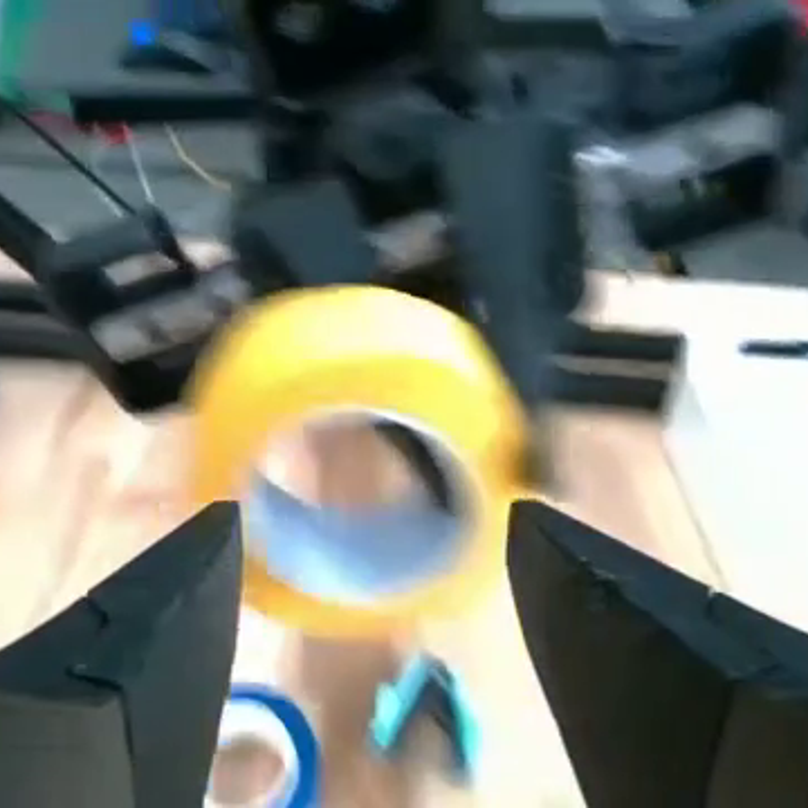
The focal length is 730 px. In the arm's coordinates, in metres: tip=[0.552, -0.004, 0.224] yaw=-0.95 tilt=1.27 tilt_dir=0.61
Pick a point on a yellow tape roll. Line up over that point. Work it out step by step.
Yellow tape roll: pixel (360, 349)
Where the gripper would land: (372, 627)
Gap right in the image ≈ -0.004 m
Gap up in the image ≈ 0.018 m
Image right, in the arm's axes = (cos(yaw), sin(yaw)) = (cos(-0.95), sin(-0.95)) = (0.582, -0.813)
Image up, in the arm's axes = (-sin(yaw), cos(yaw)) = (0.813, 0.582)
Move = gap right × image right + gap up × image up = -0.004 × (0.582, -0.813) + 0.018 × (0.813, 0.582) = (0.012, 0.014) m
Target = tip + move = (0.552, -0.004) + (0.012, 0.014) = (0.564, 0.010) m
Distance to move = √(0.012² + 0.014²) = 0.018 m
Lined up before the move (within 0.02 m)? 0.018 < 0.02, so yes
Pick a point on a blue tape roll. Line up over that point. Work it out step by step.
Blue tape roll: pixel (250, 694)
Where the gripper would land: (372, 627)
Gap right in the image ≈ -0.030 m
Gap up in the image ≈ 0.088 m (measured parallel to the ground, though from here the point appears below the landing spot)
Image right, in the arm's axes = (cos(yaw), sin(yaw)) = (cos(-0.95), sin(-0.95)) = (0.582, -0.813)
Image up, in the arm's axes = (-sin(yaw), cos(yaw)) = (0.813, 0.582)
Move = gap right × image right + gap up × image up = -0.030 × (0.582, -0.813) + 0.088 × (0.813, 0.582) = (0.054, 0.076) m
Target = tip + move = (0.552, -0.004) + (0.054, 0.076) = (0.606, 0.072) m
Distance to move = √(0.054² + 0.076²) = 0.093 m
Lined up before the move (within 0.02 m)? 0.093 ≥ 0.02, so no
